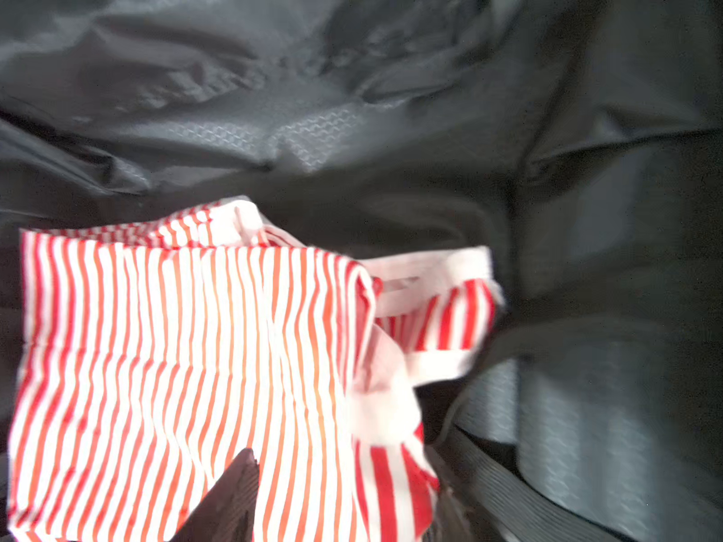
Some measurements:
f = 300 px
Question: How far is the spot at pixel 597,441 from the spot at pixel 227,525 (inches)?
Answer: About 4.3 inches, straight-line.

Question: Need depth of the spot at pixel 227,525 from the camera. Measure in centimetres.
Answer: Somewhere near 6.2 centimetres.

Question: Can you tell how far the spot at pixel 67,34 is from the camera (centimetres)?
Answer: The spot at pixel 67,34 sits about 11.0 centimetres away.

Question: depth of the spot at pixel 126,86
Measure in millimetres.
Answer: 130 millimetres from the camera.

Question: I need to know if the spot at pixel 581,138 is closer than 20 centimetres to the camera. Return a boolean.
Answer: True

